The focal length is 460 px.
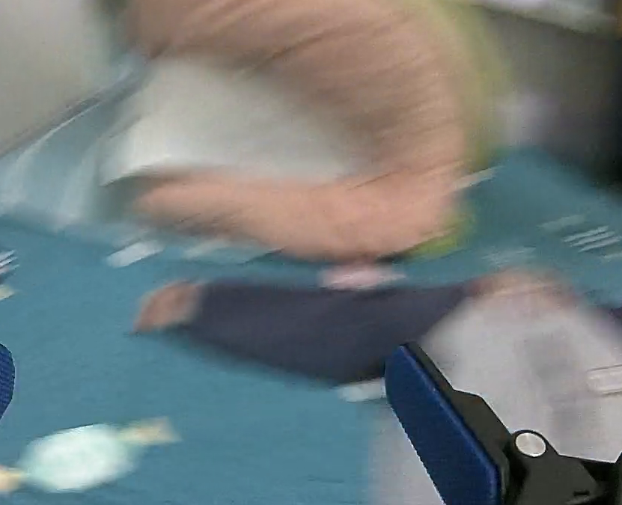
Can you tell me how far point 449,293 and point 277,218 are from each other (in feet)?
0.843

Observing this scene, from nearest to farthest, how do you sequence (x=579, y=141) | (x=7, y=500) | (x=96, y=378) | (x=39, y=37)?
(x=7, y=500) < (x=96, y=378) < (x=39, y=37) < (x=579, y=141)

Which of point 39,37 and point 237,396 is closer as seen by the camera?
point 237,396

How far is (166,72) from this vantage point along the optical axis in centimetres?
62.6

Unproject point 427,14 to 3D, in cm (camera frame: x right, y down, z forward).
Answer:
(19.2, -34.5, 61.1)

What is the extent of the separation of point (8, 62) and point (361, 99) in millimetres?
622

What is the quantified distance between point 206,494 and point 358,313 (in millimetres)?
284

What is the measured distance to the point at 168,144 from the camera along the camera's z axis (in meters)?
0.577

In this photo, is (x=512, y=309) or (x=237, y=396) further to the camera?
(x=512, y=309)

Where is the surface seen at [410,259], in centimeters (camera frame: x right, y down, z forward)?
(14.9, 1.2, 67.7)

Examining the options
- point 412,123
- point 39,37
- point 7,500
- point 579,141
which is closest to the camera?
point 7,500

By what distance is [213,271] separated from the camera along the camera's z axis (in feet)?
1.953

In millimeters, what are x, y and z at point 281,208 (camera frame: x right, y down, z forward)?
(-38, -58, 607)

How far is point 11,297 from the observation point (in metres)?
0.480

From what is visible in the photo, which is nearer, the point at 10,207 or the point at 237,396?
the point at 237,396

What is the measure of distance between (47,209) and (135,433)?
0.420m

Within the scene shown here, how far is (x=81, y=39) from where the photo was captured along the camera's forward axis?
2.924 feet

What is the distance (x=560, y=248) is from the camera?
30.02 inches

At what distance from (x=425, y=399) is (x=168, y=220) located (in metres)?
0.577

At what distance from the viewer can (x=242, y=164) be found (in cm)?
60.2

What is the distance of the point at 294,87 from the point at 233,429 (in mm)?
441

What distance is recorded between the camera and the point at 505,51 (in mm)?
1049

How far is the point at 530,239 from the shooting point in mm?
786
